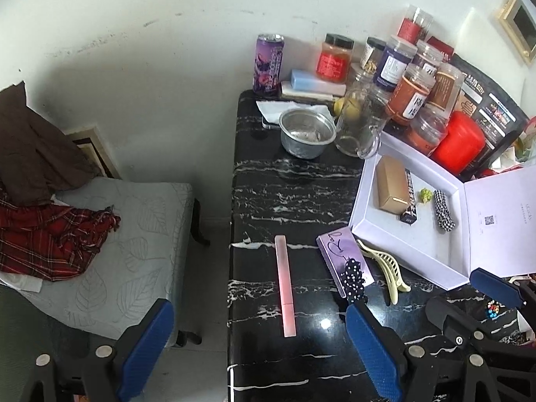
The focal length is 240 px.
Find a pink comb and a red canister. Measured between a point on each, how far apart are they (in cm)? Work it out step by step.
Pink comb: pixel (281, 243), depth: about 31.7 cm
Red canister: pixel (454, 144), depth: about 34.5 cm
Offset in the image plane: about 42.6 cm
Depth offset = 34.5 - 31.7 = 2.8 cm
Straight-line distance = sqrt(offset in the image plane^2 + depth offset^2) = sqrt(42.6^2 + 2.8^2) = 42.7 cm
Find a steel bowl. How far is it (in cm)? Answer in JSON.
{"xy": [307, 132], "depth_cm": 41.6}
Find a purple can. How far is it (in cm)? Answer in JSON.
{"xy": [268, 55], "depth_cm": 37.8}
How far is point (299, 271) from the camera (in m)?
0.313
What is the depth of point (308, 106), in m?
0.459
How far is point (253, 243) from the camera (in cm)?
32.5
